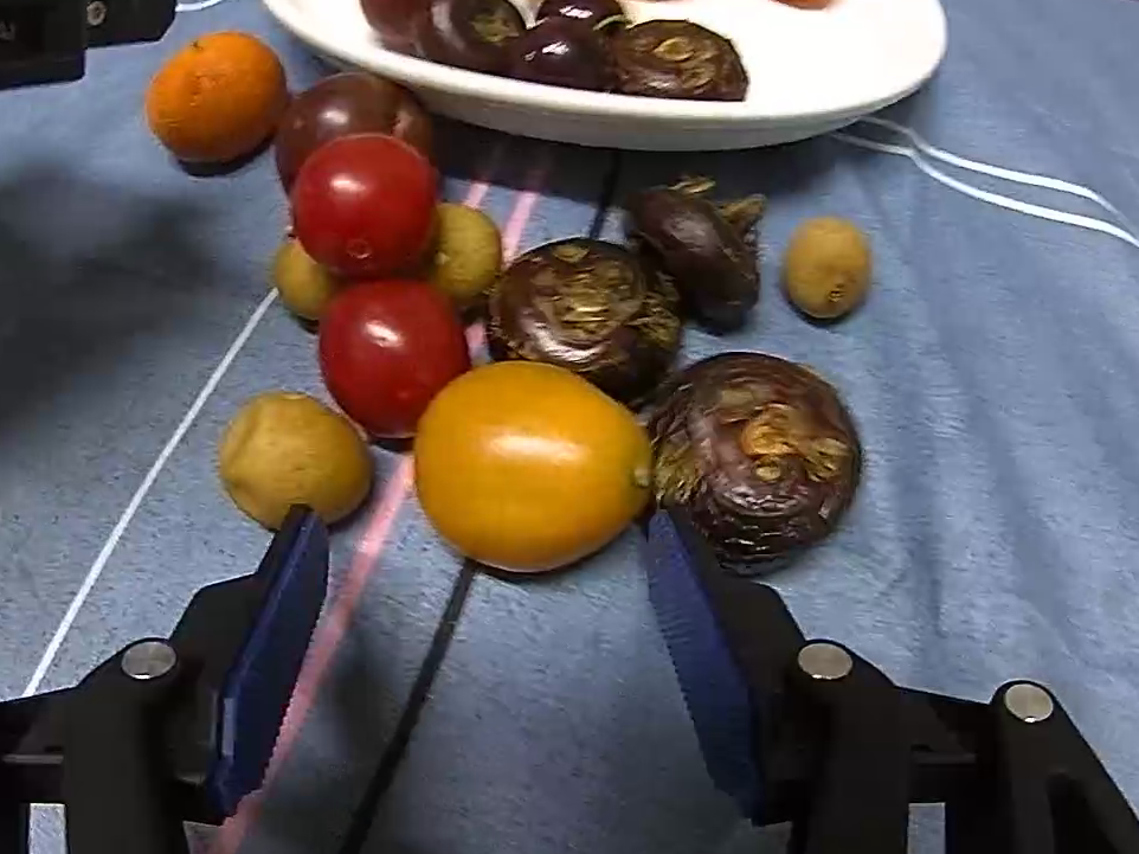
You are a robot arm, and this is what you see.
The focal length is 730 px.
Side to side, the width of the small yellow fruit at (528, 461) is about 39 millimeters.
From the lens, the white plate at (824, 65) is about 225 millimeters away.
